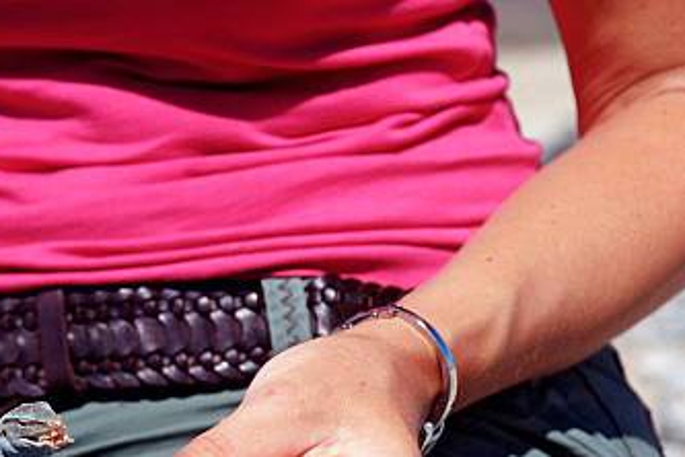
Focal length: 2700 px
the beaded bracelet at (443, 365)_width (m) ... 0.06
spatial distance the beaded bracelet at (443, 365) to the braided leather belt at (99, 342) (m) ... 0.19
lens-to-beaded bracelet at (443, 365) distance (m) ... 1.22
